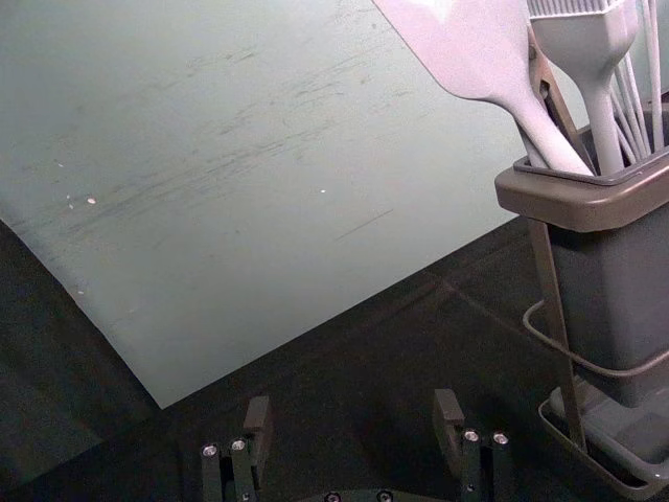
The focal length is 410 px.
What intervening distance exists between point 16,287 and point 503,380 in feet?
1.927

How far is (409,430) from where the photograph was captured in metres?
0.284

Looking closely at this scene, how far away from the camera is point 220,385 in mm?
404

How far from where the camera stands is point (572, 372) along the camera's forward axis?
0.204 metres

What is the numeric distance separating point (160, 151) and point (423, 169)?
0.445 metres

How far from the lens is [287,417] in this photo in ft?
1.092

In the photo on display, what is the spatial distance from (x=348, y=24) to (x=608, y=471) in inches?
24.94

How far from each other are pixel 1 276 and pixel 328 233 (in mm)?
467

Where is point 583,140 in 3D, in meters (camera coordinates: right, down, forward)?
(0.106, -0.044, 0.174)

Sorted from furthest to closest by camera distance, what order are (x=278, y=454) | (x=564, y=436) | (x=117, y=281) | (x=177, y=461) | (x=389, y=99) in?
(x=389, y=99) > (x=117, y=281) > (x=177, y=461) > (x=278, y=454) > (x=564, y=436)

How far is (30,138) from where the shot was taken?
54.4 centimetres

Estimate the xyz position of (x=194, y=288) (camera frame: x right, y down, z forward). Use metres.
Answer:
(-0.233, 0.071, 0.677)

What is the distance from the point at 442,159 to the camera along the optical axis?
2.489ft

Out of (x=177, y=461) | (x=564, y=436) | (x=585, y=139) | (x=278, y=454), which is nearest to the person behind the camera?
(x=585, y=139)

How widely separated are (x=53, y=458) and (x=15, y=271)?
25.4cm

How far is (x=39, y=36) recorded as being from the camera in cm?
51.5

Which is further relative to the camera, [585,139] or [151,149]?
[151,149]

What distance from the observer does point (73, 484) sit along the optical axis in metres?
0.357

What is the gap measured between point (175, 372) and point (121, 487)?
1.282 ft

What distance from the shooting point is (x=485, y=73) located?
14.8cm

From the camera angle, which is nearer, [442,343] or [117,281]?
[442,343]

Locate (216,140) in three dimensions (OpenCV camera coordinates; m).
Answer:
(-0.180, -0.157, 0.621)
